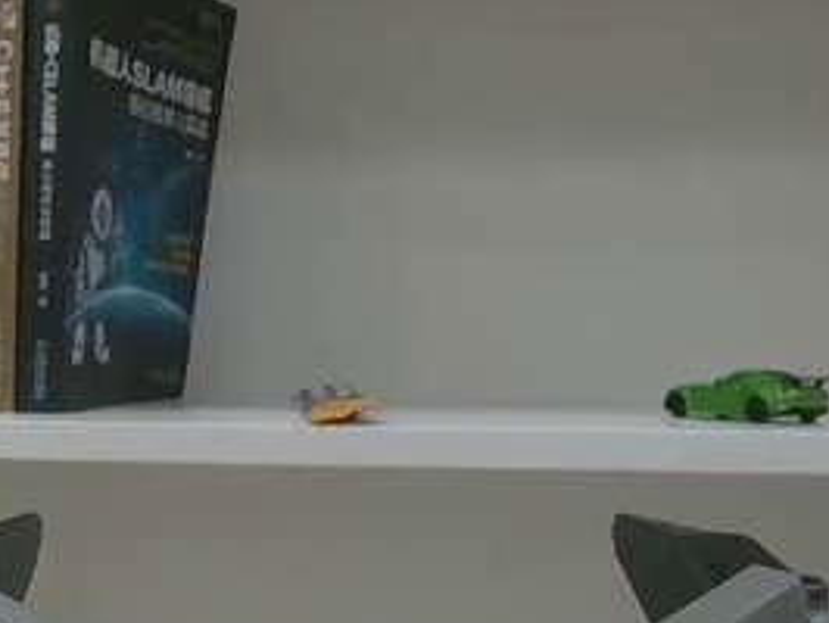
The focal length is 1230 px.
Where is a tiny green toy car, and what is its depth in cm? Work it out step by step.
Pixel: (749, 394)
Opposite edges: (665, 397), (827, 397)
Size in the image = 827 - 665 = 162 px
Physical size ≈ 7.6 cm
Distance from the camera = focal length * physical size / size in the image = 1230 * 7.6 / 162 = 57.7 cm
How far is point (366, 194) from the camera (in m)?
0.794
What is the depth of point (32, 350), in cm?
62.8
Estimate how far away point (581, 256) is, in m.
0.771
